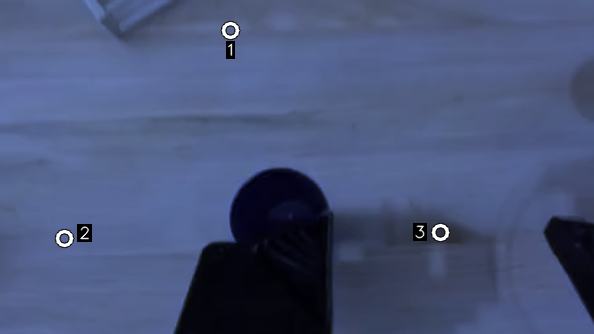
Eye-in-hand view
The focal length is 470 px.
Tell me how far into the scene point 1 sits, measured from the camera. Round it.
Somewhere near 51 cm.
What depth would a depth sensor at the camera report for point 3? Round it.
That's 45 cm.
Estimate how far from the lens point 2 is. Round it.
Approximately 48 cm.
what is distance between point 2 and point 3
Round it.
37 cm or so.
